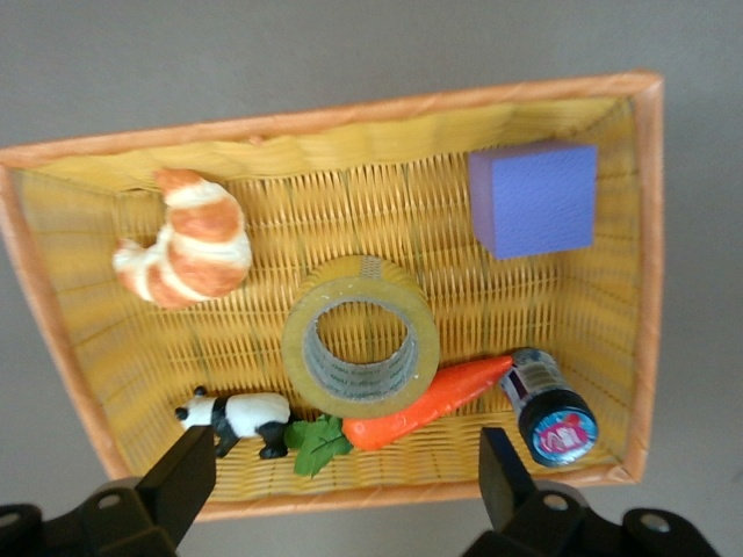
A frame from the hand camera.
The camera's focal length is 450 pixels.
the toy panda @ <238, 413> left/right of gripper = left
